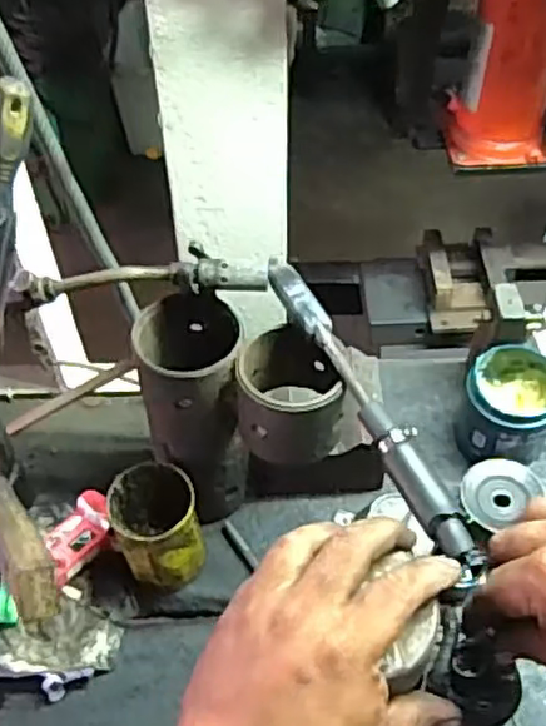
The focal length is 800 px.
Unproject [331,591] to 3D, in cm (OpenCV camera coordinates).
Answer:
(2.8, 10.9, 37.9)

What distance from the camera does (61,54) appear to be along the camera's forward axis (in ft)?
6.959

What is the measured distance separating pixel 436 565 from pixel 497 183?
2.142 m

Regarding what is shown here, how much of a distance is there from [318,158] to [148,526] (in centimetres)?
220.7

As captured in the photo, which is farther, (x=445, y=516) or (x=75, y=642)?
(x=75, y=642)

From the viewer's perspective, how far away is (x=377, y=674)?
1.210ft

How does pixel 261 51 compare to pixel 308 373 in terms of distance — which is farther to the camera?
pixel 261 51

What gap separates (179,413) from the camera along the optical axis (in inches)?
25.82

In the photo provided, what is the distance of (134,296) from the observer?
82.0cm

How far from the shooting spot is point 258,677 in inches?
14.19

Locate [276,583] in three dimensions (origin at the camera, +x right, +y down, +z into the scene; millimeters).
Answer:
(2, 110, 395)

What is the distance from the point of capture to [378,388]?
0.798m

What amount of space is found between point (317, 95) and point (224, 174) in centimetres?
196.5

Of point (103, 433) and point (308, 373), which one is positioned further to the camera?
point (103, 433)

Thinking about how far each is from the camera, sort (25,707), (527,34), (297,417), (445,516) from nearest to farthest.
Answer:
(445,516)
(297,417)
(25,707)
(527,34)

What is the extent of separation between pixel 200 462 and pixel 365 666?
367 millimetres

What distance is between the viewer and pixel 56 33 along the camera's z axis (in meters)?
2.089

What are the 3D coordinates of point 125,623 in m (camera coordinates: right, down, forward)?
(-0.134, 0.238, 0.728)

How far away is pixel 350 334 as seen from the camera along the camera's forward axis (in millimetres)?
1201

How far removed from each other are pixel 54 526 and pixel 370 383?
33.5 centimetres

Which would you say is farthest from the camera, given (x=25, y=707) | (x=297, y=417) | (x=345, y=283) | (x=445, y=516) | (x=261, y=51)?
(x=345, y=283)

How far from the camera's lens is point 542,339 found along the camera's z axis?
31.99 inches

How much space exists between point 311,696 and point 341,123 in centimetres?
260.7
